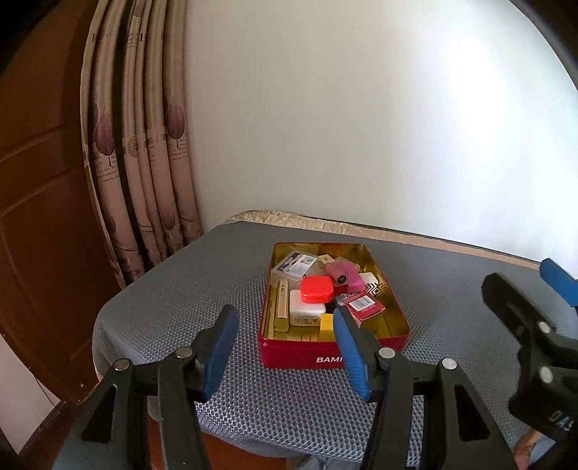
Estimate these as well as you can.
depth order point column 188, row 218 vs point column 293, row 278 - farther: point column 188, row 218
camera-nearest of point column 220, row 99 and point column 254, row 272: point column 254, row 272
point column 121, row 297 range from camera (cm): 32.7
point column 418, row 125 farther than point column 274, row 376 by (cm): 19.5
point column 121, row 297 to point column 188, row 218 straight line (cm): 53.9
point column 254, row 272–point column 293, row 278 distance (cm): 10.2
